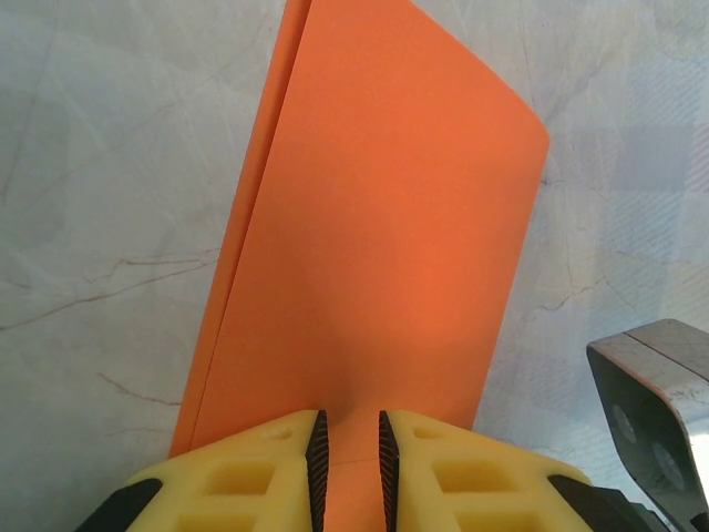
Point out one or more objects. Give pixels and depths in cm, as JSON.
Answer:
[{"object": "paper", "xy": [376, 222], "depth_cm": 9.5}]

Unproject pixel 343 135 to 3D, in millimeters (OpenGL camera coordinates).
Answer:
(-1, 26, -86)

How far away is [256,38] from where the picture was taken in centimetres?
7.2

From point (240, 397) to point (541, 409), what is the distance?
0.142m

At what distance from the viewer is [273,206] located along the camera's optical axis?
7.9cm

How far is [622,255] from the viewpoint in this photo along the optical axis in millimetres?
215

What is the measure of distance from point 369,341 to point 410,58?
64 mm

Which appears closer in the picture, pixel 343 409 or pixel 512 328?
pixel 343 409

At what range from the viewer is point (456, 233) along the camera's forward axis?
11.5 cm

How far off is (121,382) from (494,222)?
4.05 inches

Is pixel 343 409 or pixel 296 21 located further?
pixel 343 409

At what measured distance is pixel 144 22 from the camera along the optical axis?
61 millimetres

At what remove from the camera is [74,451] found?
0.063 metres

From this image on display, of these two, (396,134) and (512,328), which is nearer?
(396,134)

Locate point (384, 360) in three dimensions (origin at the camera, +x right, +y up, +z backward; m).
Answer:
(0.009, -0.022, -0.105)

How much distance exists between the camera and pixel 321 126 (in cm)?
8.3

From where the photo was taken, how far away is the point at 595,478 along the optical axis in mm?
247

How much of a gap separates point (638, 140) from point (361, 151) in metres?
0.181
